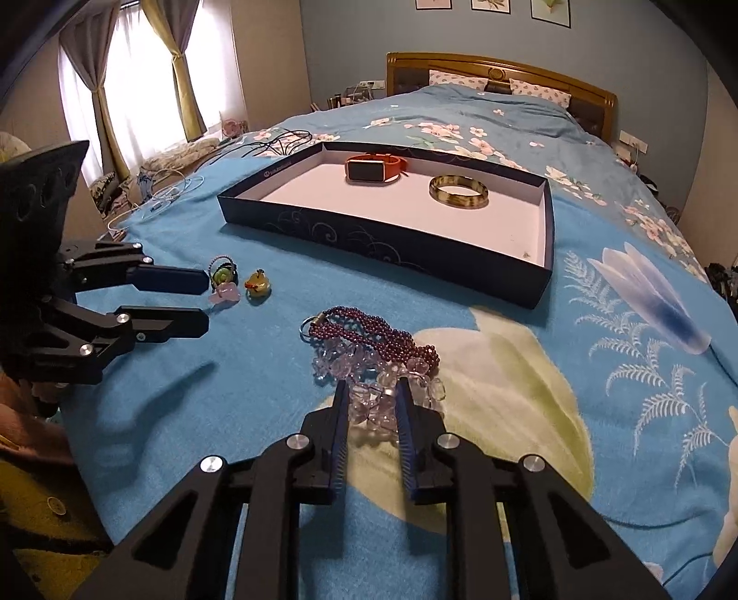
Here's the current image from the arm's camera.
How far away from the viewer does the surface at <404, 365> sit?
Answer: 14 cm.
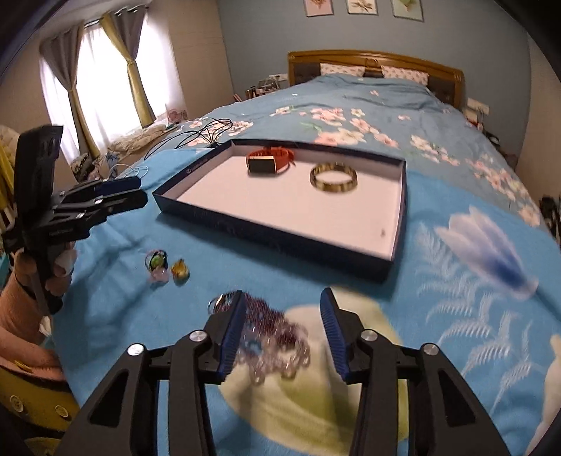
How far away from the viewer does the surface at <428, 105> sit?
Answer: 106 cm.
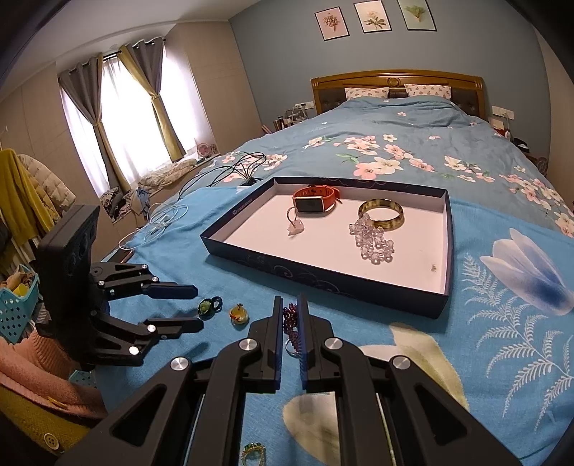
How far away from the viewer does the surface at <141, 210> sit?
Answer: 178 cm.
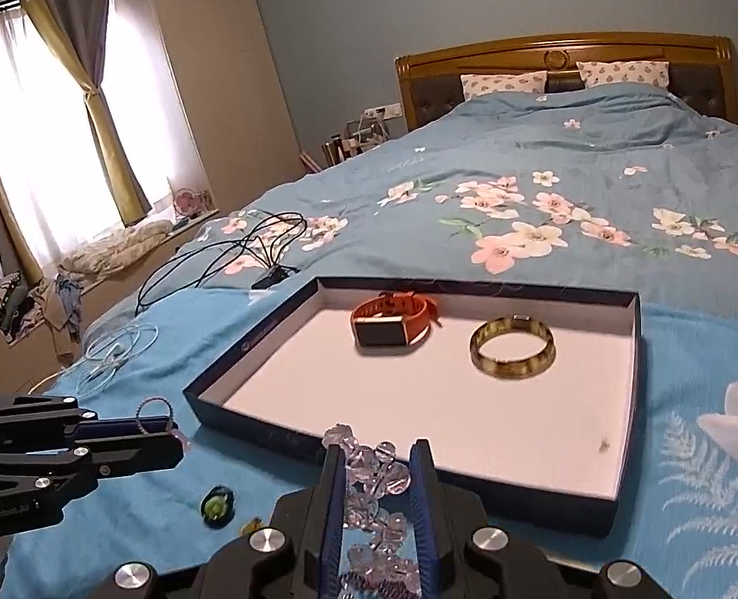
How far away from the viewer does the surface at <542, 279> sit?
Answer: 52 cm.
